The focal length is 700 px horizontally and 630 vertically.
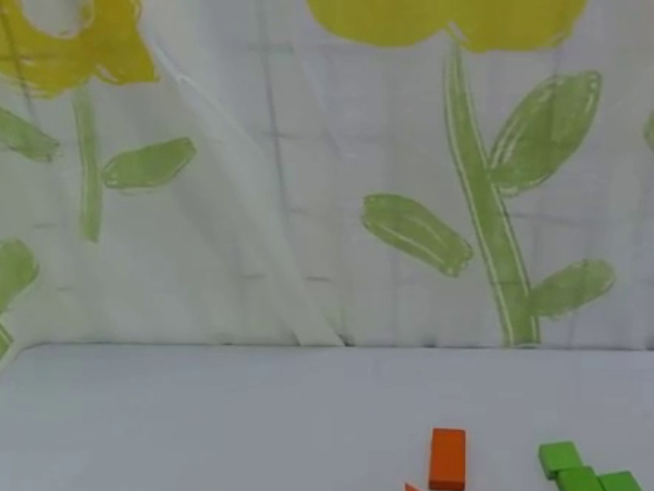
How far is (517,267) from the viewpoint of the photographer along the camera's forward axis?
2.197ft

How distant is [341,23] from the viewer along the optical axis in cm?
54.9

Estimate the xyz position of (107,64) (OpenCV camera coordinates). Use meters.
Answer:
(-0.175, -0.162, 0.585)

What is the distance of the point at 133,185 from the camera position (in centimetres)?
65.5

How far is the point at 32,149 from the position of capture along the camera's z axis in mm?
626

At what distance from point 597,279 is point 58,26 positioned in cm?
52.2

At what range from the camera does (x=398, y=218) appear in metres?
0.65

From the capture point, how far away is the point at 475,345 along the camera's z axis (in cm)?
72.7

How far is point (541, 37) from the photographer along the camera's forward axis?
1.757 ft

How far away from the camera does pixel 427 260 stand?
0.67 meters

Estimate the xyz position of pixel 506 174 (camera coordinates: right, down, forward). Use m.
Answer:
(0.161, -0.070, 0.614)

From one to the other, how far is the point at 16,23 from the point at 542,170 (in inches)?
17.49

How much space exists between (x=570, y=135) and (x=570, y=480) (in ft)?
1.03

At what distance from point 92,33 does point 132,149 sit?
0.369ft

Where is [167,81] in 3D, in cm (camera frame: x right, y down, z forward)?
(-12.6, -14.7, 57.7)

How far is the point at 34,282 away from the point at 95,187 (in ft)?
0.49

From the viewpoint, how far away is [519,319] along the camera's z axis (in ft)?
2.31
